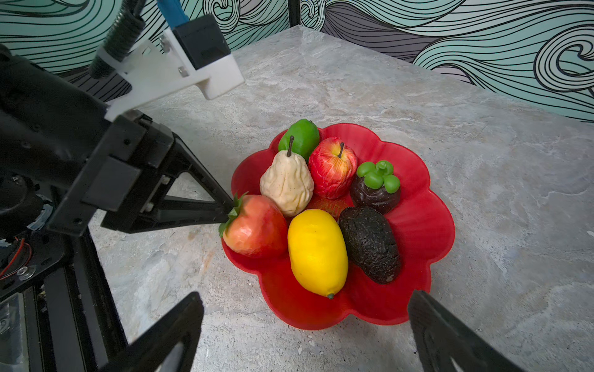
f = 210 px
1. relative to the fruit bowl at pixel 421,222, is the stray yellow fruit at pixel 316,241 left or right in the picture?
left
2. Compared with the fruit bowl at pixel 421,222, is the green fruit at pixel 304,130 down or up in the picture?
up
3. Answer right or left: where is the fruit bowl at pixel 421,222 relative to the green fruit at pixel 304,130 in the photo?
right
